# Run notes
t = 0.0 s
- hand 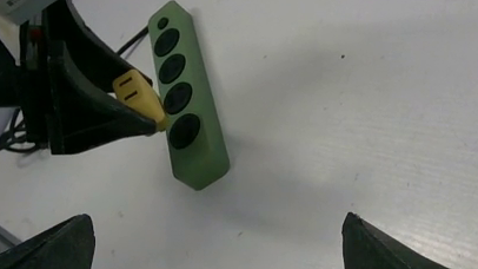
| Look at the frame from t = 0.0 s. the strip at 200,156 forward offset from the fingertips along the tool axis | 0.19 m |
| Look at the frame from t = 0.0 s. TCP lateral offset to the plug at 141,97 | Left 0.07 m |
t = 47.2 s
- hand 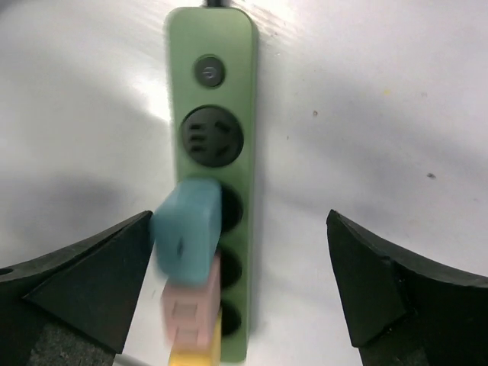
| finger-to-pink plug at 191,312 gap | 0.06 m |
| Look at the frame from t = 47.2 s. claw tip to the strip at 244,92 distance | 0.07 m |
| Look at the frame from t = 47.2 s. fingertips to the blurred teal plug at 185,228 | 0.03 m |
